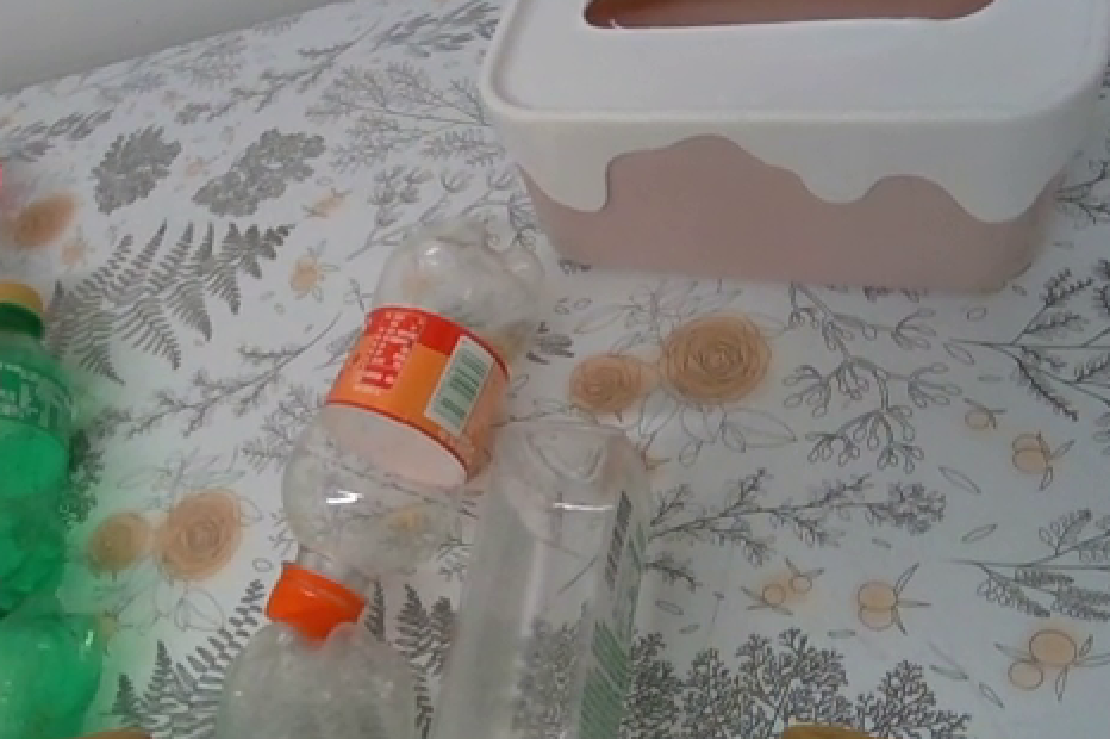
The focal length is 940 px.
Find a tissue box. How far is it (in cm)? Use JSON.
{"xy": [811, 72], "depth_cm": 28.5}
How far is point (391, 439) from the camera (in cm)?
31.1
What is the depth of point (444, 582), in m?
0.34
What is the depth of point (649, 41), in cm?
31.6
